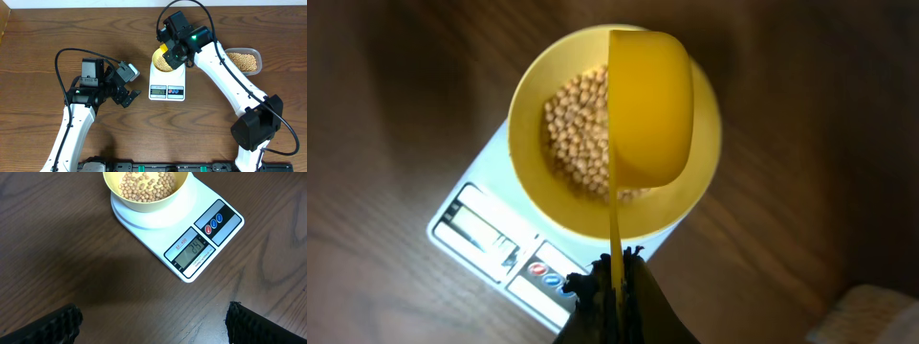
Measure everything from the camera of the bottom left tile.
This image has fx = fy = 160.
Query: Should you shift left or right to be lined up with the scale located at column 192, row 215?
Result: right
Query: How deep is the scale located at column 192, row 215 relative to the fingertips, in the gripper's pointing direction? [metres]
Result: approximately 0.191 metres
